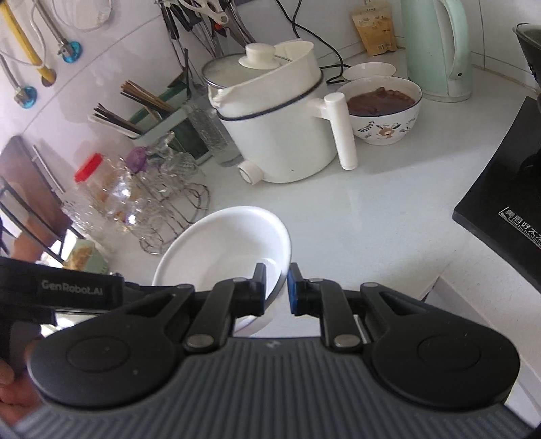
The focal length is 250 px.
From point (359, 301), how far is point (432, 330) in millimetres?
35

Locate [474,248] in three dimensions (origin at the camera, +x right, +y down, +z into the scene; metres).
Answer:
(0.226, 0.044, 0.214)

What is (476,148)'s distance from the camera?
0.292 m

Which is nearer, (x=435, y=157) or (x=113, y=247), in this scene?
(x=435, y=157)

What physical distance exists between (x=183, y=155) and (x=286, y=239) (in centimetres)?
32.9

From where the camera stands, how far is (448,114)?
36.2cm

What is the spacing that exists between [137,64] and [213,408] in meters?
0.628

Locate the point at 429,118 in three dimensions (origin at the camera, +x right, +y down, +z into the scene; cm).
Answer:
(28.6, -16.8, 37.4)

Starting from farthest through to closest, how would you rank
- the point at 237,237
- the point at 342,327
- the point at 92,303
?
1. the point at 237,237
2. the point at 92,303
3. the point at 342,327

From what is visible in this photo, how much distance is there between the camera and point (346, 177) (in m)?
0.358

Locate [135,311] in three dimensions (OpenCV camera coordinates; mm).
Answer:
(-45, 33, 68)

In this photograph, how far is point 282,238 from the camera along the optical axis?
15.4 centimetres

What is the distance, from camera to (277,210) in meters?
0.368

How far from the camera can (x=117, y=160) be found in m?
0.459

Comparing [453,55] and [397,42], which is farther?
[397,42]

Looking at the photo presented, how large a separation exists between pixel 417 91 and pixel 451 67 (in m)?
0.124

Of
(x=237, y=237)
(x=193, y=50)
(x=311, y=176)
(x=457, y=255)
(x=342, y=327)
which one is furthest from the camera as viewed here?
(x=193, y=50)

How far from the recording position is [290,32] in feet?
1.831

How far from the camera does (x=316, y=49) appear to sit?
619mm

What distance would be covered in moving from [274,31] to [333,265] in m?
0.599

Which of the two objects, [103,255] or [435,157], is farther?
[103,255]

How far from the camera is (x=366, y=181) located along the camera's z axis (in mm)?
338

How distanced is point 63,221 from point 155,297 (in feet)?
2.037
